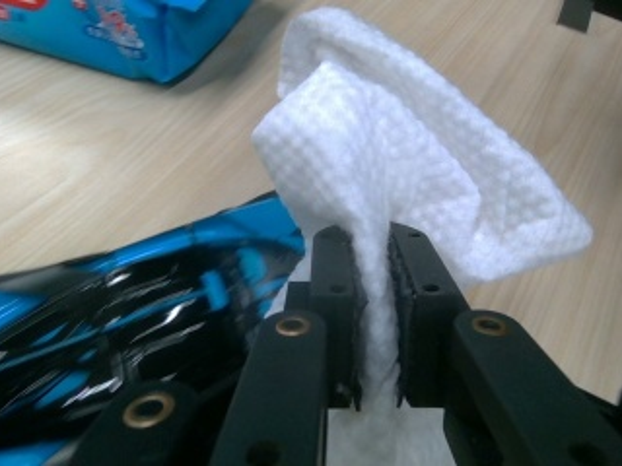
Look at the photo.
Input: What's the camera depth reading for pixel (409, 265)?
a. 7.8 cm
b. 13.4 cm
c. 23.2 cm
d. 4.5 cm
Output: a
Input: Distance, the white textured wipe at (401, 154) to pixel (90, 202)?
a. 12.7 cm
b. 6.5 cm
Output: a
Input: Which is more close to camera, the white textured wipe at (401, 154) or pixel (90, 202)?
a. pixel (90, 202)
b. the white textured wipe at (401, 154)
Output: b
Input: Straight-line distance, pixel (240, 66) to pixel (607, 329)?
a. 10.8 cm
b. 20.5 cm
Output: b
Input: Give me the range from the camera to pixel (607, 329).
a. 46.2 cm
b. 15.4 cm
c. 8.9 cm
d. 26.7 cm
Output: b
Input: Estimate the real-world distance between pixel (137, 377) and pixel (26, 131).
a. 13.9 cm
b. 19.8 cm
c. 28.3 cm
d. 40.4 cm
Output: a
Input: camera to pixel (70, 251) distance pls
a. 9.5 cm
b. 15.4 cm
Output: b
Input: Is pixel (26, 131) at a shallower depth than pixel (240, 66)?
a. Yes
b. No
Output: a
